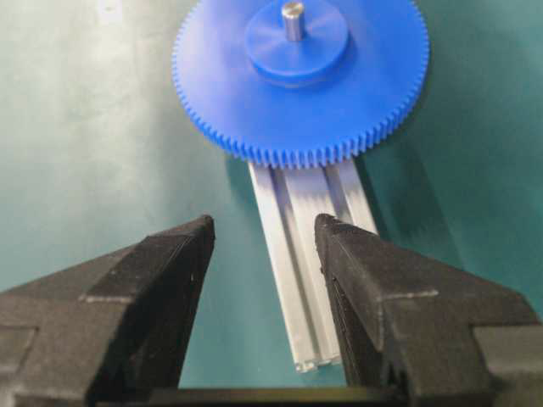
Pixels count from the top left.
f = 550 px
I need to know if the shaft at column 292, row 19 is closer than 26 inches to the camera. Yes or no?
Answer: Yes
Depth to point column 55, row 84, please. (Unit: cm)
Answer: That's 40.5 centimeters.
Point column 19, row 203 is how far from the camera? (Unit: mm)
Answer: 360 millimeters from the camera.
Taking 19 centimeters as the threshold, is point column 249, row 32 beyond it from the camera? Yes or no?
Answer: Yes
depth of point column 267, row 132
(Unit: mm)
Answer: Roughly 295 millimeters from the viewpoint.
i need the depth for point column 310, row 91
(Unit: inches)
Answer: Depth: 11.9 inches.
